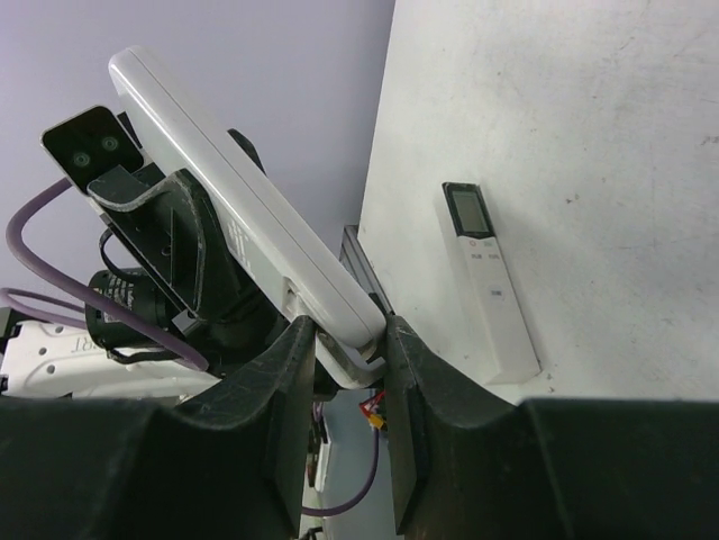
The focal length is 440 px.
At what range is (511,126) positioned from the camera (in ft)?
0.99

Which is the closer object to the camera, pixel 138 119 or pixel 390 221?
pixel 138 119

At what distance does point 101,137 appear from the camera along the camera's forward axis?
255 mm

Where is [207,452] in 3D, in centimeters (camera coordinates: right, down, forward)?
(-1.6, 2.0, 4.7)

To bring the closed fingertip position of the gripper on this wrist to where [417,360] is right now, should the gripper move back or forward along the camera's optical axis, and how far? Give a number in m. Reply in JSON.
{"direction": "back", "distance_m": 0.050}

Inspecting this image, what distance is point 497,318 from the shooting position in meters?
0.28

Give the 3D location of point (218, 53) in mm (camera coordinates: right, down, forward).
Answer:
(-183, -284, 580)

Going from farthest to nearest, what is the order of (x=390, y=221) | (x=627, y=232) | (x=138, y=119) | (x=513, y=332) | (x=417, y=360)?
1. (x=390, y=221)
2. (x=513, y=332)
3. (x=627, y=232)
4. (x=138, y=119)
5. (x=417, y=360)

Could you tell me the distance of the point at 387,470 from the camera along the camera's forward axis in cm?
51.8

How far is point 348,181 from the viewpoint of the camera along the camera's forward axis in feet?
2.32

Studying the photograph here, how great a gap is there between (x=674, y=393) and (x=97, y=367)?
39.7 centimetres

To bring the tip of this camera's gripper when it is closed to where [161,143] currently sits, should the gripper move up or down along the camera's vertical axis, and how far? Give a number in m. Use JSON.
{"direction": "up", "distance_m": 0.062}

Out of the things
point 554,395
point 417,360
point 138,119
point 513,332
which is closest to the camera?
point 417,360

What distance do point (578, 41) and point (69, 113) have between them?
1.979 ft

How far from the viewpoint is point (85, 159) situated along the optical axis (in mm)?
252

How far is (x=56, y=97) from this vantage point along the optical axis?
0.56 m

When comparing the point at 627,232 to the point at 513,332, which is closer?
the point at 627,232

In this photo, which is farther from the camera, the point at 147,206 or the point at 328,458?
the point at 328,458

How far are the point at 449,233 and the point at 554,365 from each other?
0.12 metres

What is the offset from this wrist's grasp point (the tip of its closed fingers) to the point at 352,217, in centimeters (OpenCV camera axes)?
(-0.5, -10.3, 58.9)

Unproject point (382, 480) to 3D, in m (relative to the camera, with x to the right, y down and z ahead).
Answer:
(0.031, 0.257, 0.533)

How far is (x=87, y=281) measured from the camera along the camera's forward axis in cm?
69.3

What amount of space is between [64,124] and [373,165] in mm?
419

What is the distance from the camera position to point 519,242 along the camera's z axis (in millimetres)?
288

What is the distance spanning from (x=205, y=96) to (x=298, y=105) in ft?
0.42

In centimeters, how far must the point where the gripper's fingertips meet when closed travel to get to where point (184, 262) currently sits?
9.4

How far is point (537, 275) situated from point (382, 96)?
399mm
